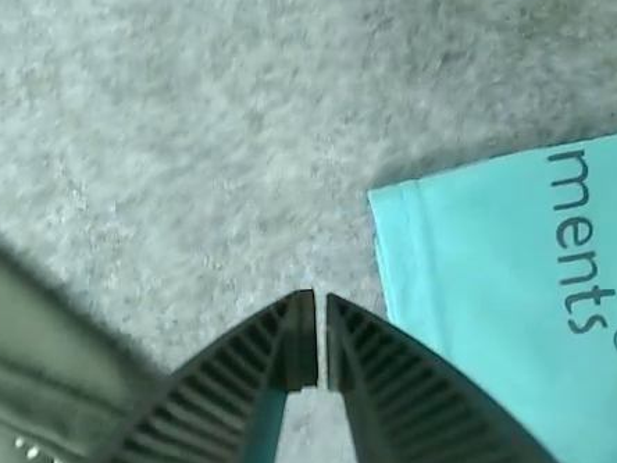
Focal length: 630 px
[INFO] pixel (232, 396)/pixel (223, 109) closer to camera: pixel (232, 396)
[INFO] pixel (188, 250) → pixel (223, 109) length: 5 centimeters
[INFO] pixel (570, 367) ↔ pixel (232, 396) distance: 16 centimeters
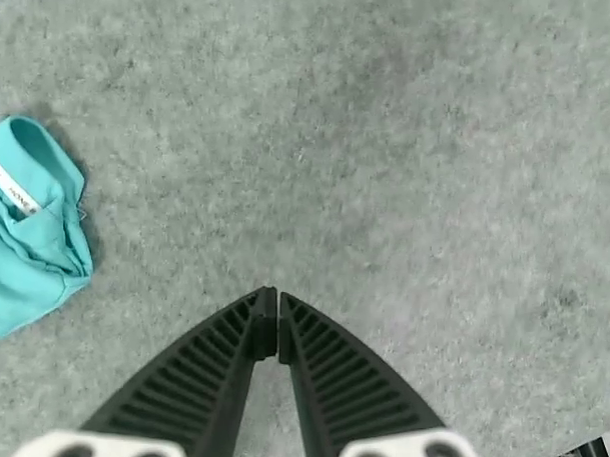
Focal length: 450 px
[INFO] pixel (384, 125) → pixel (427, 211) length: 6 centimeters
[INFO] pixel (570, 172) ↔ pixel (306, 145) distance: 18 centimeters
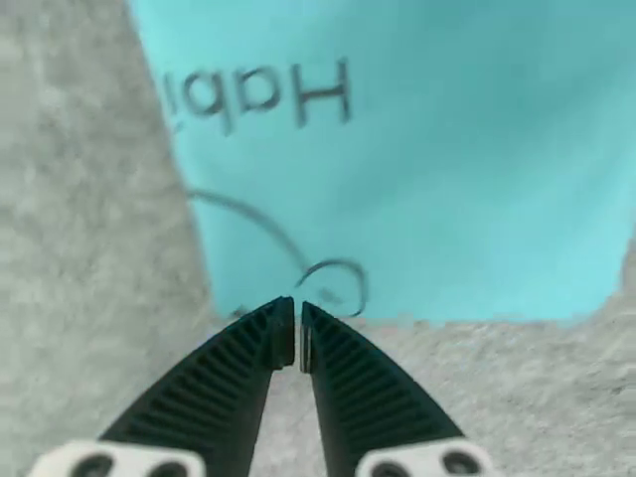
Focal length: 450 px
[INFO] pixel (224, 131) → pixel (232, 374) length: 8 centimeters
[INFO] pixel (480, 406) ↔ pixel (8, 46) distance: 24 centimeters
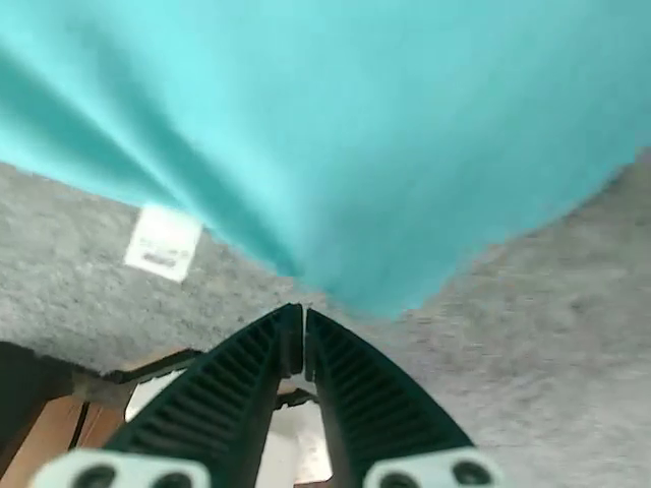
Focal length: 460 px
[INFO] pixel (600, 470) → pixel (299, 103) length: 24 centimeters
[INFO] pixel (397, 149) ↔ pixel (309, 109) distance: 2 centimeters
